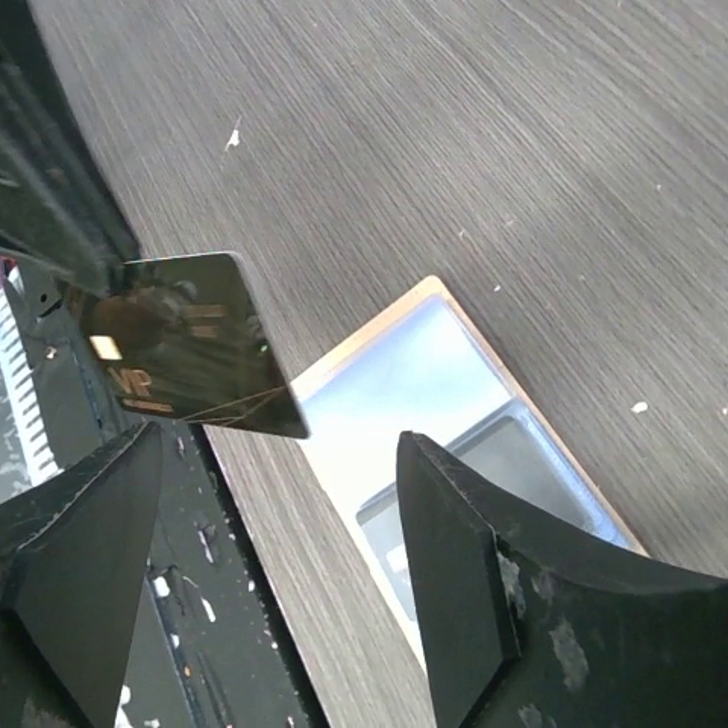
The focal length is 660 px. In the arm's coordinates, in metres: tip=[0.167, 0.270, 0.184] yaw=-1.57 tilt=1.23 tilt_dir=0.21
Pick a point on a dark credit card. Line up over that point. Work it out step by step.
Dark credit card: pixel (181, 349)
Going straight down, the gripper lands at: (468, 500)
Offset right in the picture ≈ -0.031 m
Offset up in the picture ≈ 0.027 m
Picture right, in the arm's axes = (cos(yaw), sin(yaw)) = (cos(-1.57), sin(-1.57)) = (0.001, -1.000)
Picture up, in the arm's axes = (-sin(yaw), cos(yaw)) = (1.000, 0.001)
Move = offset right × picture right + offset up × picture up = -0.031 × (0.001, -1.000) + 0.027 × (1.000, 0.001) = (0.027, 0.031) m
Goal = tip + move = (0.167, 0.270) + (0.027, 0.031) = (0.194, 0.301) m
Length of the move = √(0.027² + 0.031²) = 0.041 m
Lined up before moving (within 0.02 m)? 0.041 ≥ 0.02, so no
